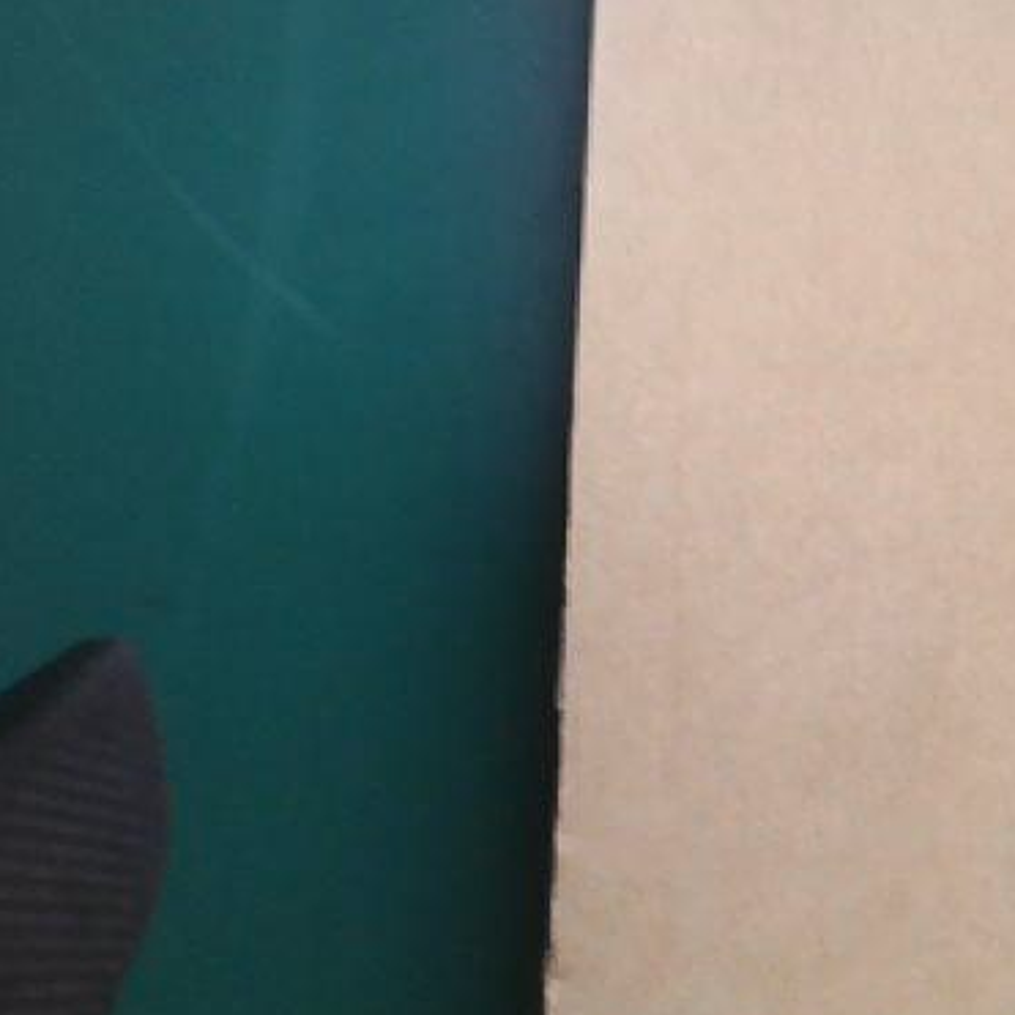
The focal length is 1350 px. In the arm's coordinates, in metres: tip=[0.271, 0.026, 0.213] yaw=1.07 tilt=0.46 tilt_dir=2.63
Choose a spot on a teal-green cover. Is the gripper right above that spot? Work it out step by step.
Teal-green cover: pixel (184, 83)
Where the gripper would land: (644, 598)
Offset right in the image ~ -0.092 m
Offset up in the image ~ 0.108 m
Image right, in the arm's axes = (cos(yaw), sin(yaw)) = (cos(1.07), sin(1.07)) = (0.480, 0.877)
Image up, in the arm's axes = (-sin(yaw), cos(yaw)) = (-0.877, 0.480)
Move = offset right * image right + offset up * image up = -0.092 * (0.480, 0.877) + 0.108 * (-0.877, 0.480) = (-0.139, -0.029) m
Goal = tip + move = (0.271, 0.026) + (-0.139, -0.029) = (0.132, -0.003) m
Distance to move = sqrt((-0.139)**2 + (-0.029)**2) = 0.142 m
Lined up (within 0.02 m)? 0.142 >= 0.02, so no
